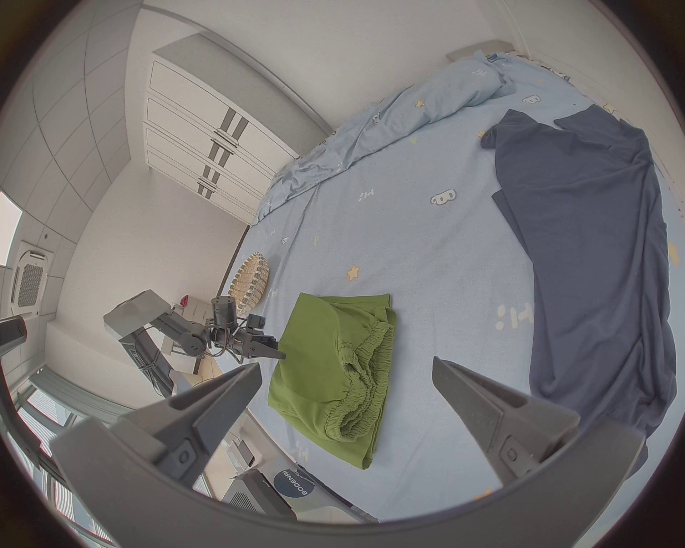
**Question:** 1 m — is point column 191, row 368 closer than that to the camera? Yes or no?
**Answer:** No.

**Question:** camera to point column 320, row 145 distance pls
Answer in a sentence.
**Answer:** The depth is 1.001 m.

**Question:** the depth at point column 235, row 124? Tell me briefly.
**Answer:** Maybe 1.019 m.

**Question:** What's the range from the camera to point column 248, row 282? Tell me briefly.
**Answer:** Roughly 0.791 m.

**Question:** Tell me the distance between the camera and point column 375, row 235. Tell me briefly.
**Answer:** About 0.402 m.

